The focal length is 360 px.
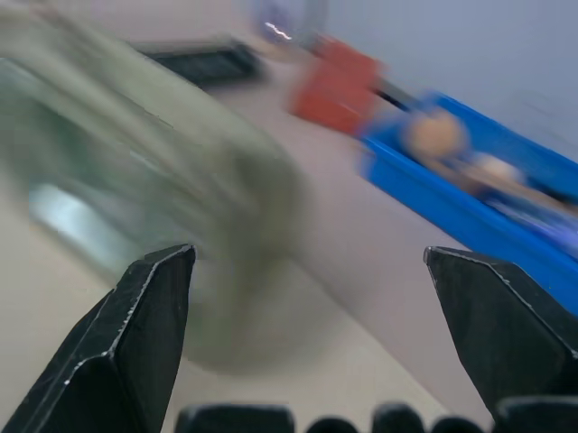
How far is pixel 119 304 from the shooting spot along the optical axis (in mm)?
65

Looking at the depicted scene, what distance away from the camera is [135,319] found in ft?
0.207

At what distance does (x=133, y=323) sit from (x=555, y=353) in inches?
2.83

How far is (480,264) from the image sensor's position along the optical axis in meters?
0.079

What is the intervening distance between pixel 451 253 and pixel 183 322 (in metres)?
0.072

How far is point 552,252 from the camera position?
34.7cm

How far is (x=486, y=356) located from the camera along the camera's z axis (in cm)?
7.6

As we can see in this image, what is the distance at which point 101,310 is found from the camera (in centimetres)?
6.4

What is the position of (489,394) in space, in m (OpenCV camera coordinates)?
(0.043, 0.037, 0.074)

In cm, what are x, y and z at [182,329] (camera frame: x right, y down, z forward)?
(-2.6, 2.9, 9.1)

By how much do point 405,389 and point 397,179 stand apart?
0.768 ft

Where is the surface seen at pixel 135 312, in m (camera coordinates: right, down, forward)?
(-0.027, 0.017, 0.064)

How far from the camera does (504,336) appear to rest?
70mm

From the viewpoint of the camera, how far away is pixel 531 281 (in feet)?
0.233

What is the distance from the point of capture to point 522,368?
0.066 meters

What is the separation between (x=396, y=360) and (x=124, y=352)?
282 mm

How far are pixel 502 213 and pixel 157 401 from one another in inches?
17.59

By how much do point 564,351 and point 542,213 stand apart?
0.431 metres
